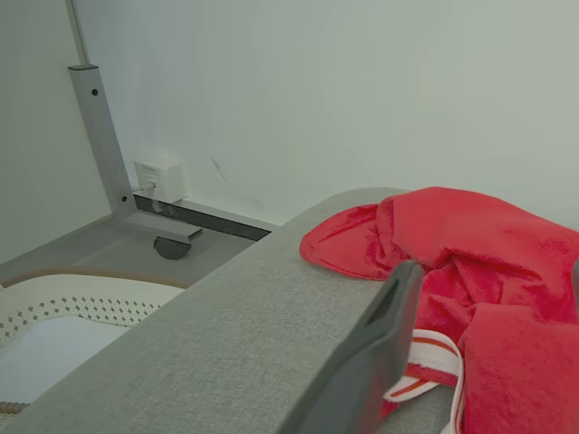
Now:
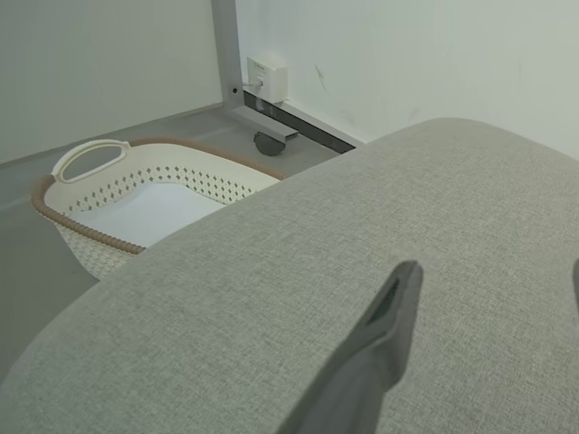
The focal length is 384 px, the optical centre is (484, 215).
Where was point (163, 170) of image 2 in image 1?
[49, 305]
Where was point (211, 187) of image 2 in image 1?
[108, 312]
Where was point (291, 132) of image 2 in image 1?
[194, 230]
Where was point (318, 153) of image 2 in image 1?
[229, 245]
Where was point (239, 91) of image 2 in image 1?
[130, 198]
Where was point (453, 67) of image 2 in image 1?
[354, 133]
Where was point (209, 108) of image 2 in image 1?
[98, 223]
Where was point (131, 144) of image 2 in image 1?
[4, 285]
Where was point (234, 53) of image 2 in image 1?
[116, 160]
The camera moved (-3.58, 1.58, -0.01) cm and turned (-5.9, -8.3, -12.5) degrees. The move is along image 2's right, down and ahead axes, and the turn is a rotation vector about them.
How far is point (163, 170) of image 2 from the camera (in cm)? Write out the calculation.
Match in image 1: (49, 305)
Lens distortion: too large to triangulate
Estimated depth ≈ 64.0 cm
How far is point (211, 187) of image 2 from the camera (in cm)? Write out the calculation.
Match in image 1: (108, 312)
Lens distortion: too large to triangulate
Estimated depth ≈ 66.2 cm
